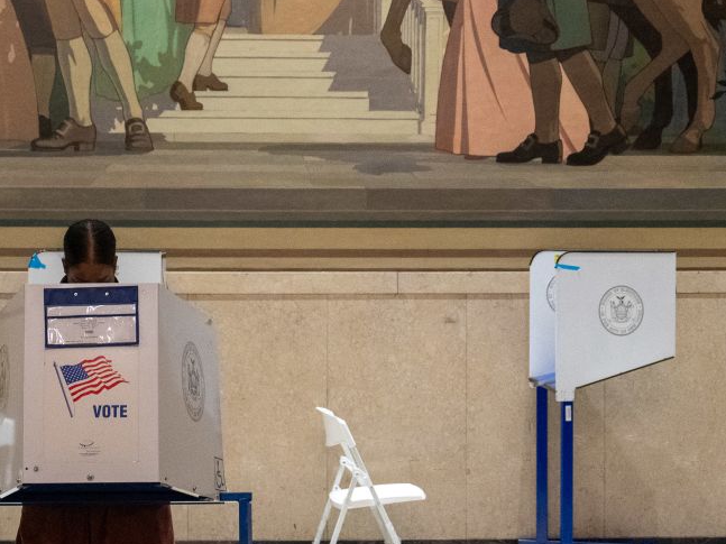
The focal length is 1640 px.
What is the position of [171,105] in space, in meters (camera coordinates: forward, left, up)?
(8.26, 0.97, 0.84)

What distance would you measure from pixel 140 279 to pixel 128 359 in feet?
11.6

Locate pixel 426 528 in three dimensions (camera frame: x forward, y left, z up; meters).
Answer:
(8.42, -0.33, -1.31)

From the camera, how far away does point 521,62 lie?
838cm

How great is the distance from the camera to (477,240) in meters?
8.35

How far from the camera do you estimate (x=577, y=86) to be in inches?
331

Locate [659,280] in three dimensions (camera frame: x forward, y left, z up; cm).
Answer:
(786, -140, -4)

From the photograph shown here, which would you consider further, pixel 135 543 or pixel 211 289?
pixel 211 289

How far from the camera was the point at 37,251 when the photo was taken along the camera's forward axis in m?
8.09

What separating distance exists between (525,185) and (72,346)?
15.5 feet

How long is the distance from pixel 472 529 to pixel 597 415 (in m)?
0.87

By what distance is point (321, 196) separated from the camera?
828 centimetres

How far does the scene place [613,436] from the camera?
849 cm

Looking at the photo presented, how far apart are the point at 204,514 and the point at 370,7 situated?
8.88ft

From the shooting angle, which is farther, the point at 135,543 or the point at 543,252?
the point at 543,252

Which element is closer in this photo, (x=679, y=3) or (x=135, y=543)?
(x=135, y=543)

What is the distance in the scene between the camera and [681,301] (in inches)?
334

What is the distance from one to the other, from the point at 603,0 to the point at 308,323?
2225mm

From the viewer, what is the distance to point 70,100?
820 cm

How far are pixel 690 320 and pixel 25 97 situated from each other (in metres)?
3.57

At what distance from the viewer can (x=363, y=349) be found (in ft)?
27.4
